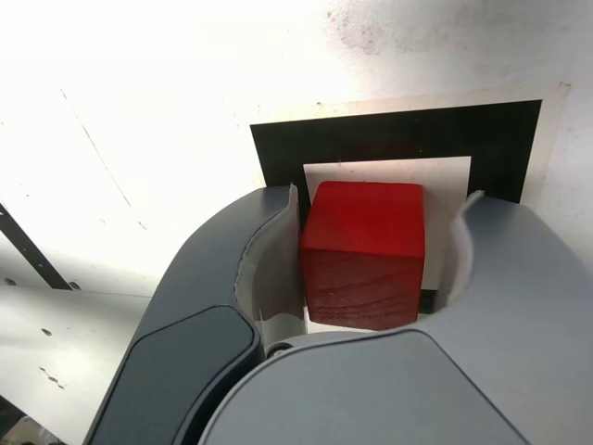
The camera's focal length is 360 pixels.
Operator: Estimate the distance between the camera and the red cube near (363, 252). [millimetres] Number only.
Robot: 114
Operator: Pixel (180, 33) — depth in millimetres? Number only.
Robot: 124
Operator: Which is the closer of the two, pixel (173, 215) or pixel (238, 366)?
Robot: pixel (238, 366)
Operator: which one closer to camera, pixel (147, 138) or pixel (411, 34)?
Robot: pixel (411, 34)
